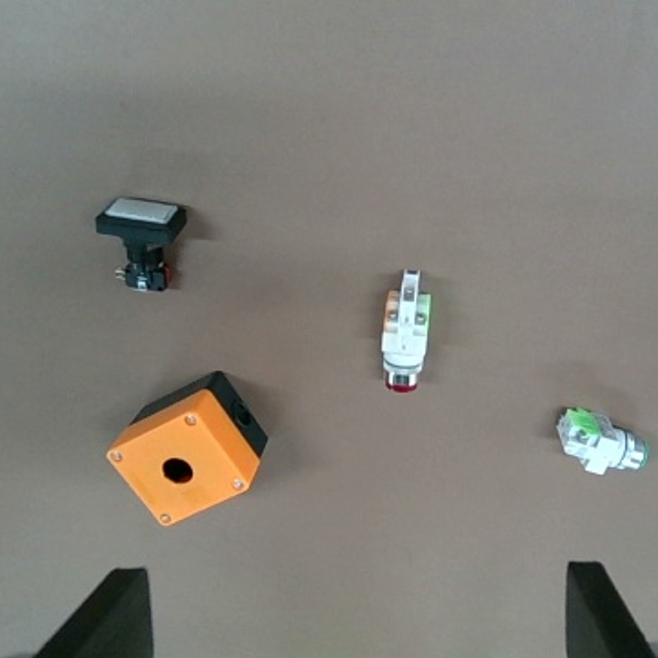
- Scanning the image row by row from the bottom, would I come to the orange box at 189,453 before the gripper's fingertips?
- No.
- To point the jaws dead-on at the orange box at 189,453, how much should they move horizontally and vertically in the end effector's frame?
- It's 0.140 meters left and 0.061 meters down in the gripper's frame.
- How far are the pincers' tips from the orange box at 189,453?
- I estimate 0.349 meters.
